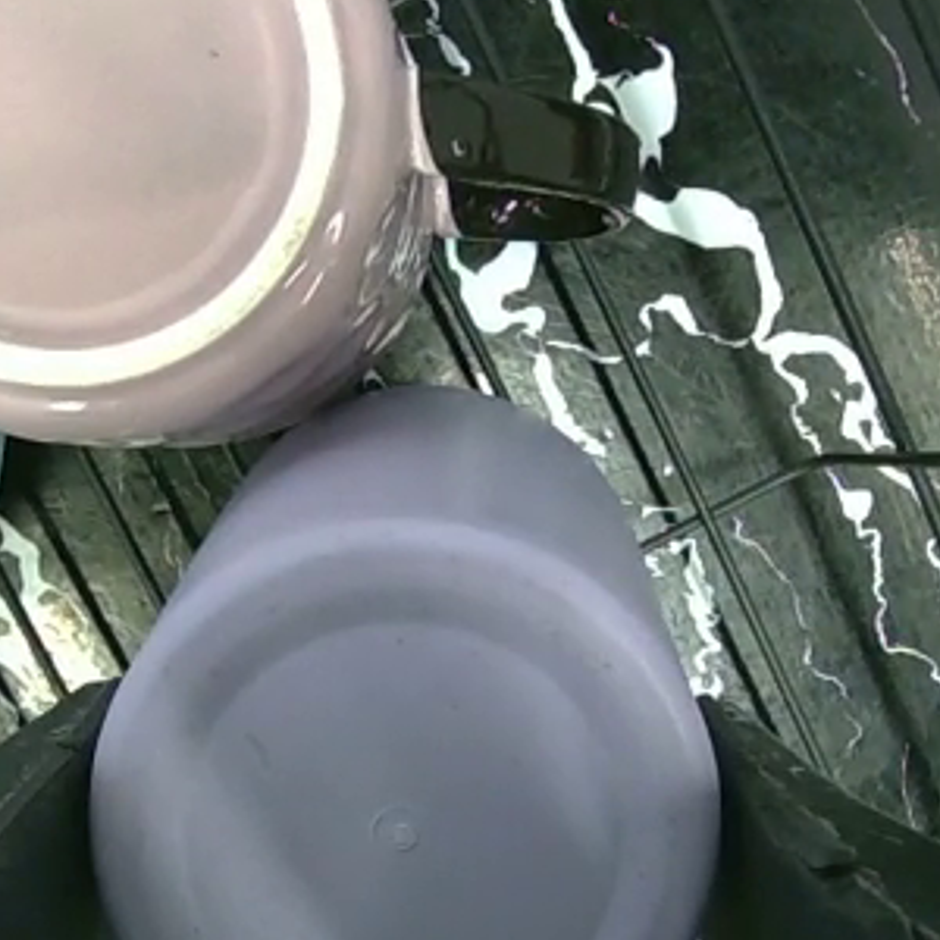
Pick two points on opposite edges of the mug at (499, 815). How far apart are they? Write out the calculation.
True size ≈ 5.9 cm
Endpoints: (163, 610), (695, 935)
Size in pixels = √((695 - 163)² + (935 - 610)²) = 623 px
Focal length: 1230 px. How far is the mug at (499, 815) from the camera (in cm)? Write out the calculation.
Distance = focal length · true size / size in pixels = 1230 · 5.9 / 623 = 11.6 cm
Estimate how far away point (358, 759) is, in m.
0.114
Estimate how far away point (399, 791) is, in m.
0.114
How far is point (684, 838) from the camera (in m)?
0.115
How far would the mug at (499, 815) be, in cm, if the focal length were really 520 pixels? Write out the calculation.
Distance = focal length · true size / size in pixels = 520 · 5.9 / 623 = 4.9 cm
